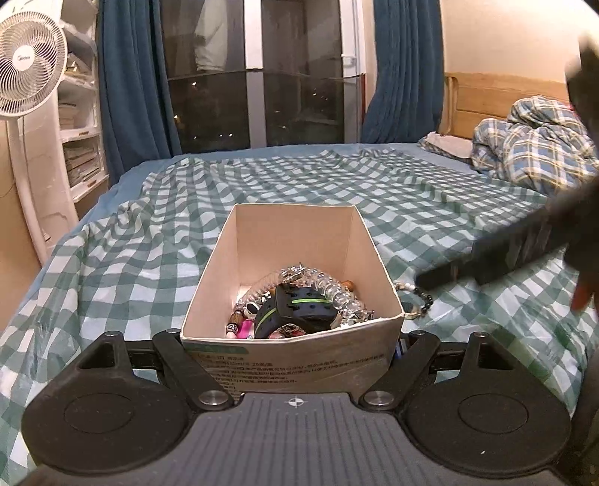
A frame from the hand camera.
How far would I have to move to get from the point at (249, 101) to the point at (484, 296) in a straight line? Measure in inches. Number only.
59.8
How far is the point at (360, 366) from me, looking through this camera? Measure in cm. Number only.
10.5
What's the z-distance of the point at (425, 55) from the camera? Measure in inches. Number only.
55.0
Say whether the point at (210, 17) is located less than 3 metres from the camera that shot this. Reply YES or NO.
YES.
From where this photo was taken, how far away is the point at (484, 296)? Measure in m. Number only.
0.305
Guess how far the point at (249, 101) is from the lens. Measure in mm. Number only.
1413
